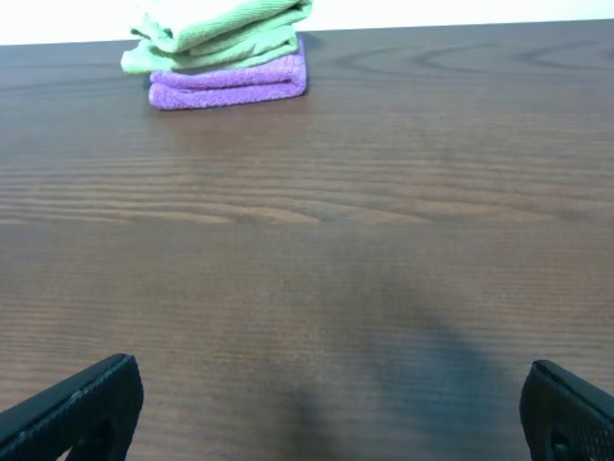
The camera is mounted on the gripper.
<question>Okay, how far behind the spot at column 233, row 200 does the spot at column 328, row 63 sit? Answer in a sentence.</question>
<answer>The offset in depth of the spot at column 328, row 63 relative to the spot at column 233, row 200 is 153 millimetres.</answer>
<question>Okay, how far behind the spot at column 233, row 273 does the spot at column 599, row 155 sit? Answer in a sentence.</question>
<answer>The offset in depth of the spot at column 599, row 155 relative to the spot at column 233, row 273 is 44 millimetres.</answer>
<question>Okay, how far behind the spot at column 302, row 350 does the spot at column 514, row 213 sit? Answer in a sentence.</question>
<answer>The offset in depth of the spot at column 514, row 213 relative to the spot at column 302, row 350 is 53 millimetres.</answer>
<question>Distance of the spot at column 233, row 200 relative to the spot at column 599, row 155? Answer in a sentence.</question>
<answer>The direct distance between the spot at column 599, row 155 and the spot at column 233, row 200 works out to 282 millimetres.</answer>
